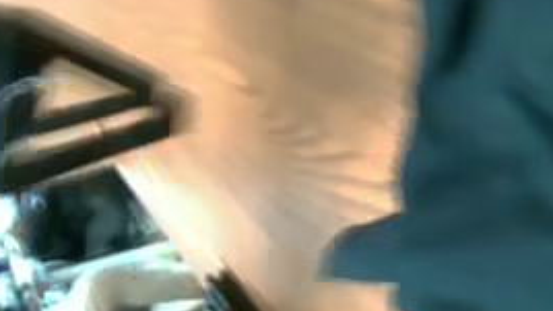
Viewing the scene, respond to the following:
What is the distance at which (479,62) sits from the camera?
0.900 feet

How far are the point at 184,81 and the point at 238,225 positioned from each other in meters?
0.15

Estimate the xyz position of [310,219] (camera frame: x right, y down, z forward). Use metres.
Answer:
(0.025, 0.045, 0.468)

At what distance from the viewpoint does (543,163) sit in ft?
0.83

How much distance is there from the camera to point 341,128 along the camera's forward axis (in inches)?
16.21

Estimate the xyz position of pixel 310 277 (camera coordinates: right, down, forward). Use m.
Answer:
(0.025, 0.088, 0.483)

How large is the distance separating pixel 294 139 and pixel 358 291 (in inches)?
4.53

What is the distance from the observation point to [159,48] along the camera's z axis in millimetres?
700

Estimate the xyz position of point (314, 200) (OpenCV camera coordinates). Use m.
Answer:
(0.027, 0.031, 0.457)

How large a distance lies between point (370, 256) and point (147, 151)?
0.54 m

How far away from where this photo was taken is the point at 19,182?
25.1 cm

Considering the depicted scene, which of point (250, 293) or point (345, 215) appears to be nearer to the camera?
point (345, 215)

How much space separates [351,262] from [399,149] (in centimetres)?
7.9

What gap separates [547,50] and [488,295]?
0.341 feet

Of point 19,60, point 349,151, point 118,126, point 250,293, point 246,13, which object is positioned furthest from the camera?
point 250,293

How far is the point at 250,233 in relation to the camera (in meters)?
0.57

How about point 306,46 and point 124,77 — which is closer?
point 124,77

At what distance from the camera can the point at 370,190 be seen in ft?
1.30

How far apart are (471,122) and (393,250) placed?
66 millimetres

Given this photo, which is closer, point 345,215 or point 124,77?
point 124,77

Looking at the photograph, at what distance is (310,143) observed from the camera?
450 millimetres

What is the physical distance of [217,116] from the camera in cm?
59.1

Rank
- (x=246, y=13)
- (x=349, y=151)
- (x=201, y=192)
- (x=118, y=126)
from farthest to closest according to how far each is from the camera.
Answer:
(x=201, y=192), (x=246, y=13), (x=349, y=151), (x=118, y=126)
